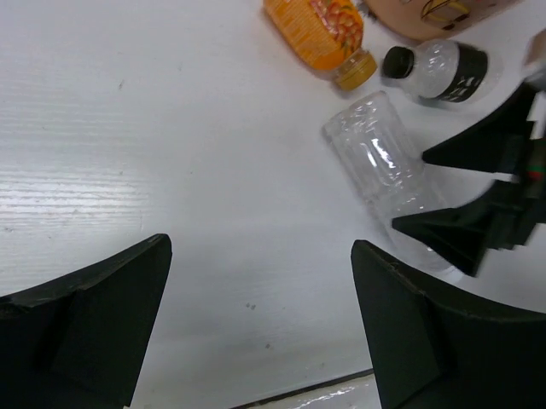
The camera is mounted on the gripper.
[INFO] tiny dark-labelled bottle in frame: Y
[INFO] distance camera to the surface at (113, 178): 25.4 centimeters
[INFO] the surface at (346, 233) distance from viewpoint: 33.8 centimeters
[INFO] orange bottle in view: Y
